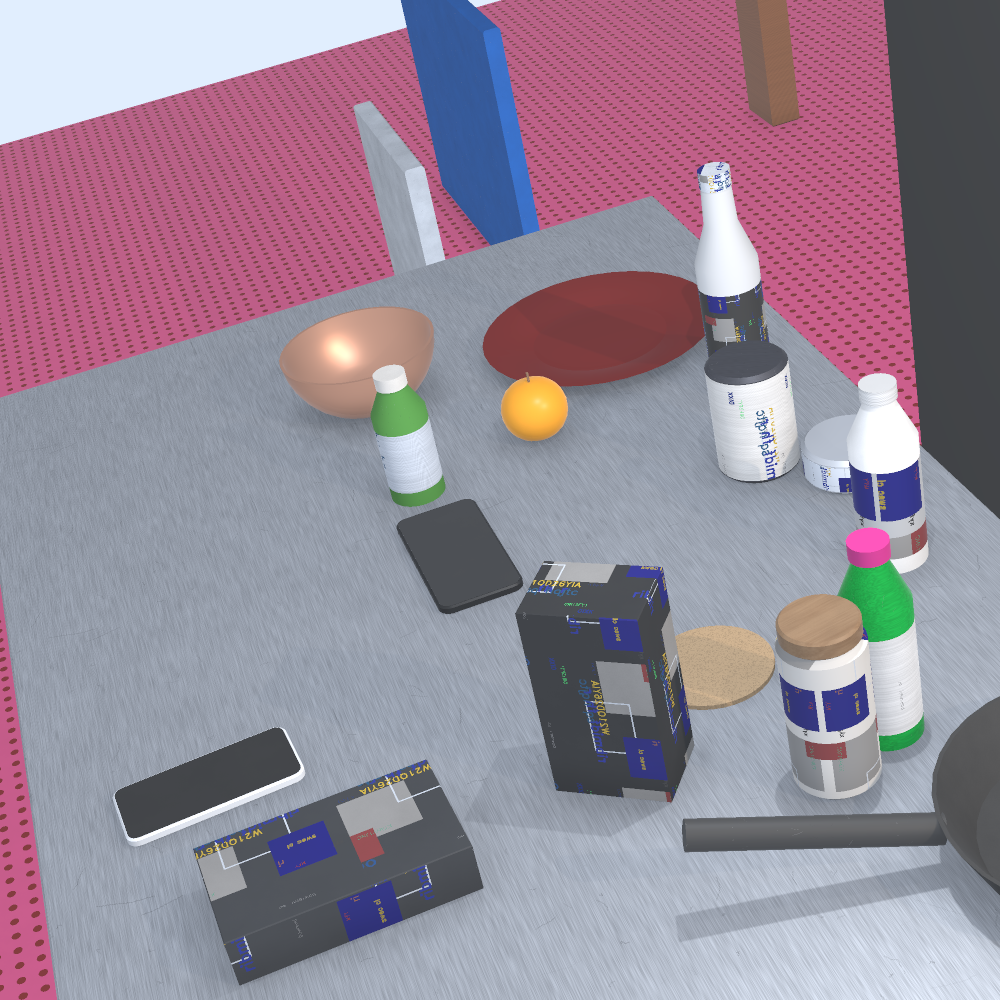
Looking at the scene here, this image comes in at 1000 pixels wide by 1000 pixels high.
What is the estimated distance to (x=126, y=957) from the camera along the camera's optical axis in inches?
52.97

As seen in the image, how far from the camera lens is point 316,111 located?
552.0cm

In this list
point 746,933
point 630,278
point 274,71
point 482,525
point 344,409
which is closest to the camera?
point 746,933

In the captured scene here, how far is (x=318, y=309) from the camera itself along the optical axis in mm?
2180

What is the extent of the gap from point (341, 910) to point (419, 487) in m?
0.555

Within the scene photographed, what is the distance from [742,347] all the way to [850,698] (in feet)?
1.588

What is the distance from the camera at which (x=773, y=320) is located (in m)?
1.950

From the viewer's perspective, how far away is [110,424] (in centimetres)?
203.9

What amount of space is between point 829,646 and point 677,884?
197mm

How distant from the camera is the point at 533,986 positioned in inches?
49.17

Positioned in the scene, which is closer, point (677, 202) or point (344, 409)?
point (344, 409)

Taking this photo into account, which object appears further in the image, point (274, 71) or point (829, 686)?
point (274, 71)

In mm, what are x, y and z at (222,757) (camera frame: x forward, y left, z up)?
(1503, 221, -205)

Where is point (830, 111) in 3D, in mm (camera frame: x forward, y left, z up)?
(4793, -838, 985)

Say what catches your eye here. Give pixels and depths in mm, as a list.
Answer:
- bowl (356,357): 2010 mm
- bottle (405,440): 1741 mm

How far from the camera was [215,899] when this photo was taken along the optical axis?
1.317 metres

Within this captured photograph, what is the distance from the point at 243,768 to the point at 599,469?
47.5 centimetres

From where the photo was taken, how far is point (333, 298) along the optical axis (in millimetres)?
2197
